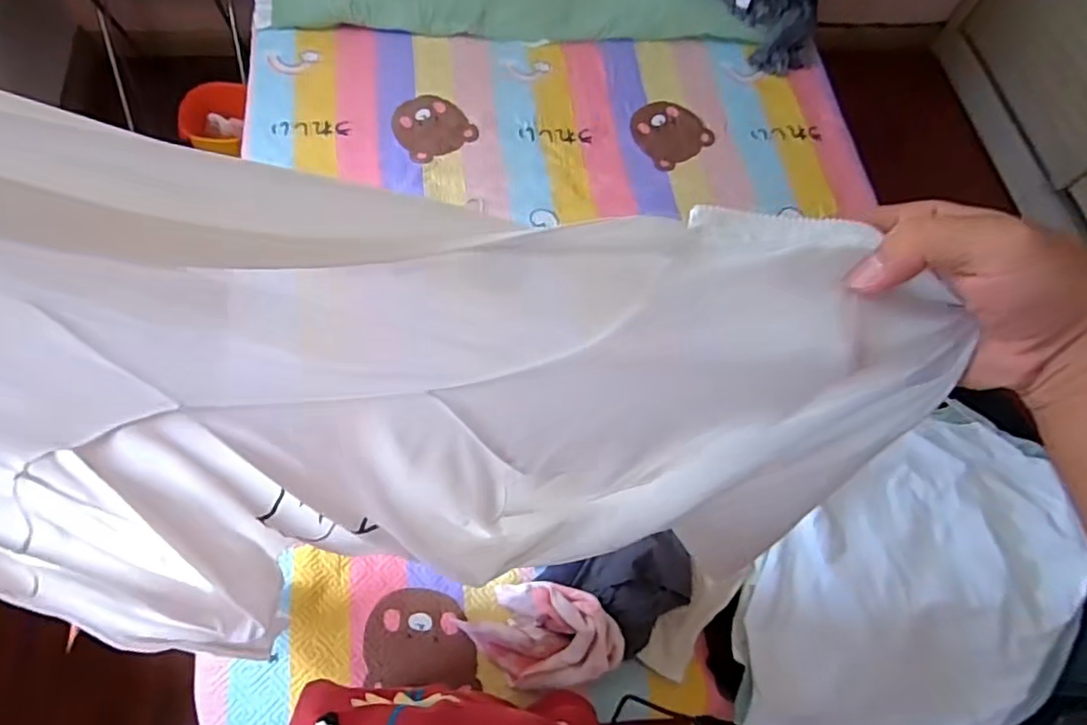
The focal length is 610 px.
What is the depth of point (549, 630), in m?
0.93
